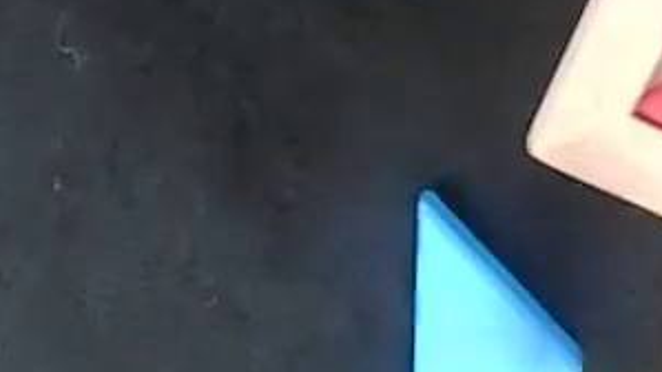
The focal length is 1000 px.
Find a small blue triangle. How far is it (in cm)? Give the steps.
Location: (490, 353)
Opposite edges: (415, 346), (579, 350)
Span in the image = √((579 - 415)² + (350 - 346)²) = 164 px
Actual span ≈ 2.4 cm
Depth = focal length · actual span / span in the image = 1000 · 2.4 / 164 = 14.6 cm
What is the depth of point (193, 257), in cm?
15.0
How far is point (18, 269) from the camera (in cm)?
15.4
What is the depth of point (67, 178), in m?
0.148
